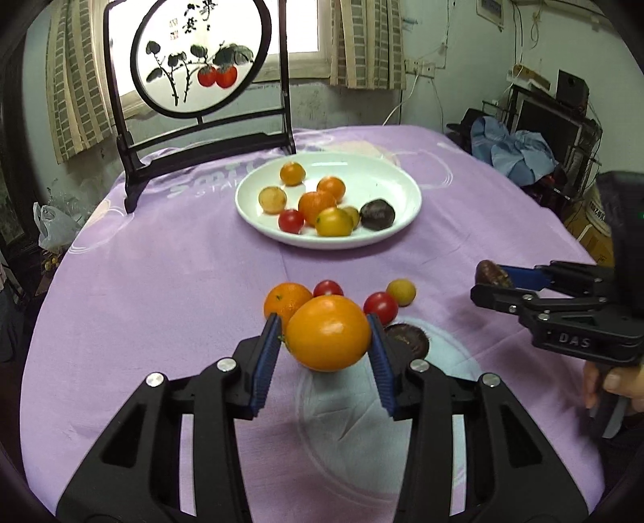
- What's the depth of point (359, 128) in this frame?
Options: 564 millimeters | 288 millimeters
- 564 millimeters
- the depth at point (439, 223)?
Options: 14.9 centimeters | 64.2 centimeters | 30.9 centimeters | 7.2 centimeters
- 30.9 centimeters
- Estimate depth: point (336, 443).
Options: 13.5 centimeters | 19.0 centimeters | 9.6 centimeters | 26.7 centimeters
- 13.5 centimeters
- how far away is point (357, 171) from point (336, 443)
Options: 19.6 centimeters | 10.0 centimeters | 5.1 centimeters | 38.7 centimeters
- 38.7 centimeters
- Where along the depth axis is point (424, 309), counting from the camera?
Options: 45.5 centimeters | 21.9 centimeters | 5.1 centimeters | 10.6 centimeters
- 21.9 centimeters
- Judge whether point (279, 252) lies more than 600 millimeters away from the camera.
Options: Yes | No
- No
